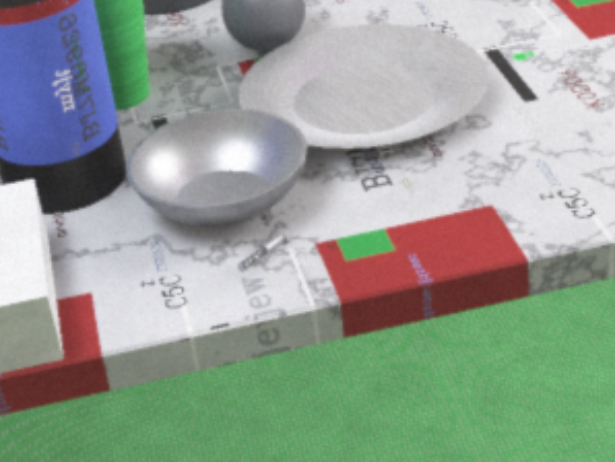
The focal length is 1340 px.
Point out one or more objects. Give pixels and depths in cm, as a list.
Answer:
- block (7, 279): 76.3 cm
- plate (368, 83): 99.4 cm
- bowl (217, 166): 91.7 cm

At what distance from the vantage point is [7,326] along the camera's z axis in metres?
0.752

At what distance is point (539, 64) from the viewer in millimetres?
999

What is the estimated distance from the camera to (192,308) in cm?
80.1

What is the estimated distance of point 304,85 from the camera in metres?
1.001

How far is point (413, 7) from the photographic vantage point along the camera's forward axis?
3.604ft

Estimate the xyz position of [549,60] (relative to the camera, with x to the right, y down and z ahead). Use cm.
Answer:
(18.0, -12.7, 100.3)

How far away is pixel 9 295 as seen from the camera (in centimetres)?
75.0

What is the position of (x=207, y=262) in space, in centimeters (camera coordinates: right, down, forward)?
(-6.3, 2.0, 83.7)

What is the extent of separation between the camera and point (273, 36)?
3.374 ft

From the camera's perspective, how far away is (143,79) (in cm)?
100.6
